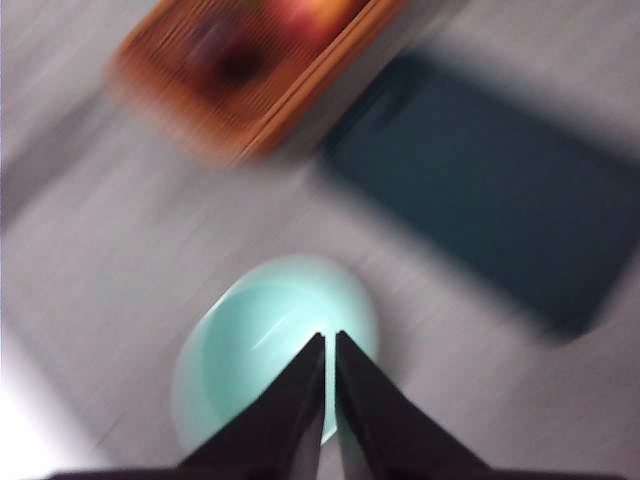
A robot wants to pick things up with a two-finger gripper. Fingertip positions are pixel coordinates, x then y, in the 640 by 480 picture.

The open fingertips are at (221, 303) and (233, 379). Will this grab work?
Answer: No

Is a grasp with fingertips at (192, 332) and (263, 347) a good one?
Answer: Yes

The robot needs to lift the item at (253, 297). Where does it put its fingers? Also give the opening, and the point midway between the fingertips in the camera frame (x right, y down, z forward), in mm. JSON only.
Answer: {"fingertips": [[188, 330], [259, 375]], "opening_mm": 68, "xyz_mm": [-78, 85, 337]}

